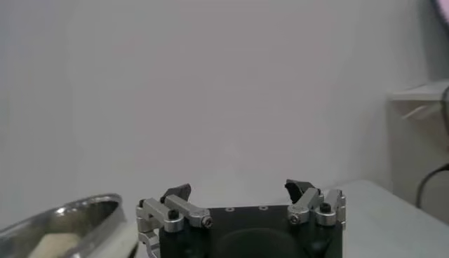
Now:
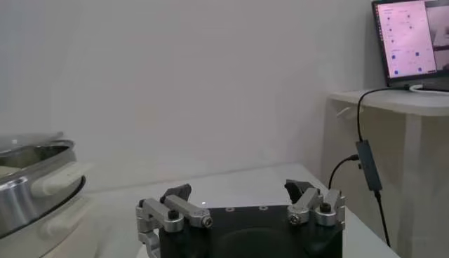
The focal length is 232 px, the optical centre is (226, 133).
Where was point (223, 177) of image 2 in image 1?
hidden
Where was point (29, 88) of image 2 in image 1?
[70, 141]
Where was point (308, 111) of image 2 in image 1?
[367, 119]
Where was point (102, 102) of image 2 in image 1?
[142, 144]
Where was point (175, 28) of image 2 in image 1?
[208, 54]
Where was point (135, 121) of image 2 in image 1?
[177, 159]
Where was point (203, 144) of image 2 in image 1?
[254, 173]
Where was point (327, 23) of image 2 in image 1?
[374, 17]
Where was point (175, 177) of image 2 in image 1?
hidden
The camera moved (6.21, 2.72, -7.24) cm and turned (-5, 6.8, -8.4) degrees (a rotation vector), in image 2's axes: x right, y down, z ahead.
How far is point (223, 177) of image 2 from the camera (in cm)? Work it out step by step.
Same point in image 1: hidden, so can't triangulate
Depth by eye ≈ 77.6 cm
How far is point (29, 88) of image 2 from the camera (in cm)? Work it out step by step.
Same point in image 1: (70, 141)
Lens distortion: small
Corrected for the turn = (70, 141) rotated by (5, -6.8, 8.4) degrees = (28, 93)
Shift in y = 93 - 88 = 5 px, too small to triangulate
Depth by eye ≈ 65.4 cm
